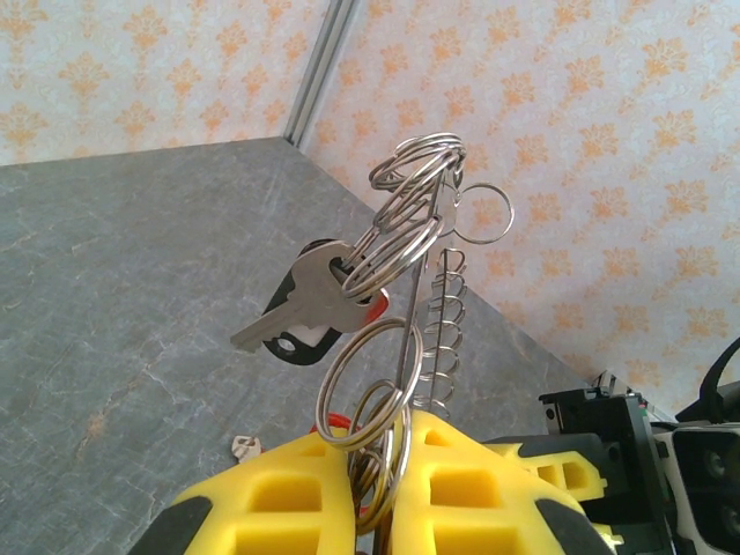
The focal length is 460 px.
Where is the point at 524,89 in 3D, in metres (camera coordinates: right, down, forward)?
(0.245, -0.290, 0.692)

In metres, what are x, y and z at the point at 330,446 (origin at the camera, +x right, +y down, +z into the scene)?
(-0.006, 0.030, 0.080)

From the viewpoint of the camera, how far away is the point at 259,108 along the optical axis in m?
0.823

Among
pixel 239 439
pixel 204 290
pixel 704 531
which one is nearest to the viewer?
pixel 704 531

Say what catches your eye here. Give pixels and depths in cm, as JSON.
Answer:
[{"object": "small pale key", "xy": [244, 445], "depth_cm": 39.5}, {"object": "black tag", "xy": [312, 350], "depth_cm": 13.4}]

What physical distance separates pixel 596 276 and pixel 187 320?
0.607 meters

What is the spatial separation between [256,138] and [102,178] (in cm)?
35.1

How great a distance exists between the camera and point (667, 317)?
68.1cm

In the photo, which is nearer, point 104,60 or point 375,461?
point 375,461

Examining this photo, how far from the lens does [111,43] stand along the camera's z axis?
1.786ft

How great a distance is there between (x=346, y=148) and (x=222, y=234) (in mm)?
391

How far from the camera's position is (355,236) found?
0.732 metres

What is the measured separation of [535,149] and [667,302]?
303 millimetres

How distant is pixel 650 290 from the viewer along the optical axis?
68.3 cm

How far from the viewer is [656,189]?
640 mm

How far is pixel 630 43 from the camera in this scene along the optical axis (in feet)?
1.983

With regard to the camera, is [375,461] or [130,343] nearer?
[375,461]

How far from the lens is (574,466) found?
0.192 metres
